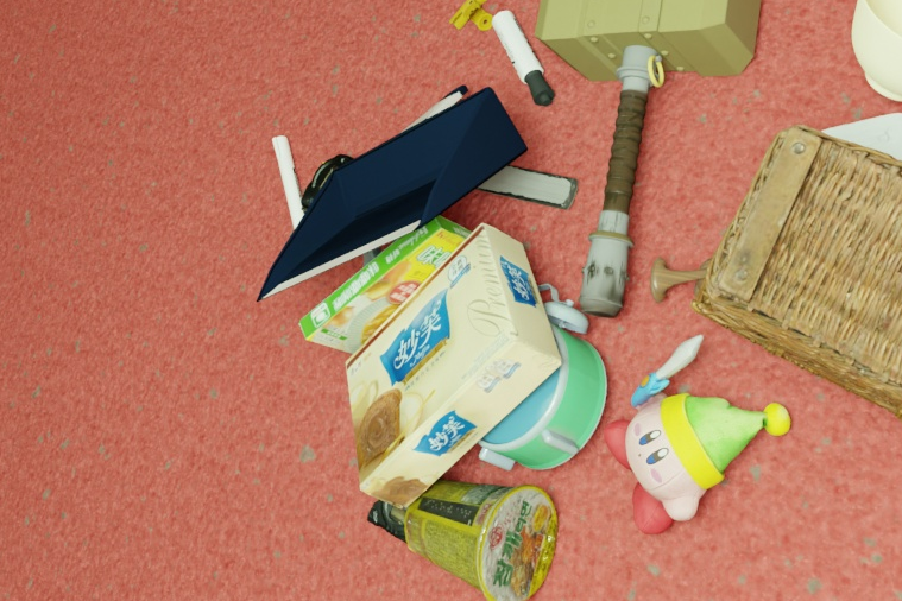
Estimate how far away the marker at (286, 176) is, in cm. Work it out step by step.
Edges: (278, 135), (299, 222)
True size across the view ≈ 10.2 cm
Apparent size = √((299 − 278)² + (222 − 135)²) = 89 px
Focal length ≈ 1090 px
Distance = focal length × true size ÷ apparent size = 1090 × 10.2 ÷ 89 = 124.9 cm
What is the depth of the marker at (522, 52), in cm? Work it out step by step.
Edges: (498, 11), (548, 105)
True size across the view ≈ 11.0 cm
Apparent size = √((548 − 498)² + (105 − 11)²) = 106 px
Distance = focal length × true size ÷ apparent size = 1090 × 11.0 ÷ 106 = 113.1 cm
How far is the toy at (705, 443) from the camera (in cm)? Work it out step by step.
Edges: (638, 529), (779, 403)
True size across the view ≈ 15.1 cm
Apparent size = √((779 − 638)² + (529 − 403)²) = 189 px
Distance = focal length × true size ÷ apparent size = 1090 × 15.1 ÷ 189 = 87.1 cm
